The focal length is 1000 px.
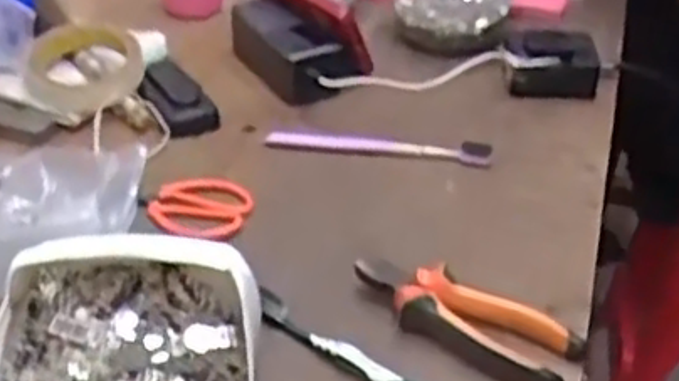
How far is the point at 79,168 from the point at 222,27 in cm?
30.9

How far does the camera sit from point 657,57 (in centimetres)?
113.4

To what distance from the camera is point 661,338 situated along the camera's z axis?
1.476 meters

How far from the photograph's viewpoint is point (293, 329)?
2.080 feet

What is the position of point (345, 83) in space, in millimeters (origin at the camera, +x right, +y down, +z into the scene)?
(5, -91, 845)

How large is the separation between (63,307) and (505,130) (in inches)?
16.82

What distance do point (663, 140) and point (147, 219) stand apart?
69.9cm

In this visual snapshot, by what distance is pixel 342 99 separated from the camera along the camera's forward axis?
0.844m

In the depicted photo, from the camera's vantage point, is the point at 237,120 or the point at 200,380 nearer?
the point at 200,380

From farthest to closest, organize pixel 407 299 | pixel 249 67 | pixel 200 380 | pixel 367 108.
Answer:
pixel 249 67, pixel 367 108, pixel 407 299, pixel 200 380

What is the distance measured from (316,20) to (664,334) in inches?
32.63

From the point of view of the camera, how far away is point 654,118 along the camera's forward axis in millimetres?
1179

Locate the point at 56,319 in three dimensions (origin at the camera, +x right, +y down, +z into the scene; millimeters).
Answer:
(-158, 72, 550)

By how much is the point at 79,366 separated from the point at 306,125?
364 millimetres

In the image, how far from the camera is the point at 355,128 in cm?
82.3

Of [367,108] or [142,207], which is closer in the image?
[142,207]

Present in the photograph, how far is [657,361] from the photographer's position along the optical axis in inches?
58.36

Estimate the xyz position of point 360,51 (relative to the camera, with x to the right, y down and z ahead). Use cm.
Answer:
(1.8, -12.3, 88.7)

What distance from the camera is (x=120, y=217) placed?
0.737 metres

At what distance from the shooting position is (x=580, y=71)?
881 mm

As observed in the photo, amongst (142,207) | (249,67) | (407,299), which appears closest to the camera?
(407,299)

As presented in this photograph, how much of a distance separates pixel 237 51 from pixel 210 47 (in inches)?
1.77

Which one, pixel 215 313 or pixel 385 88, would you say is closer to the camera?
pixel 215 313
